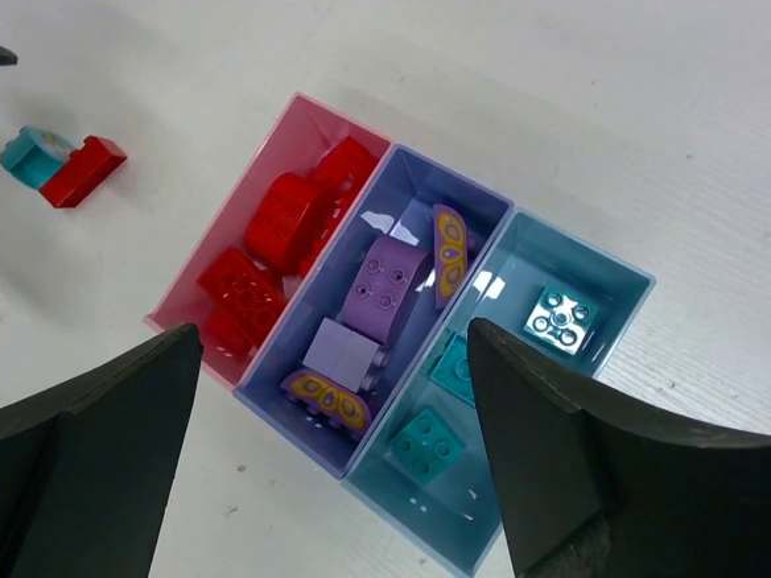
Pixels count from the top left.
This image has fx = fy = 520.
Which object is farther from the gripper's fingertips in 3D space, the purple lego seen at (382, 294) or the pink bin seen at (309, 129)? pink bin
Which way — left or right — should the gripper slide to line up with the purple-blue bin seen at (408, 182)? right
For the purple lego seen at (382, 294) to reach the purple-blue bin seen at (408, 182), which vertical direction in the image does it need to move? up
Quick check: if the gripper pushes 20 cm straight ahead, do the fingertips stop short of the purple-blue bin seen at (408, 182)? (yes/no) No.
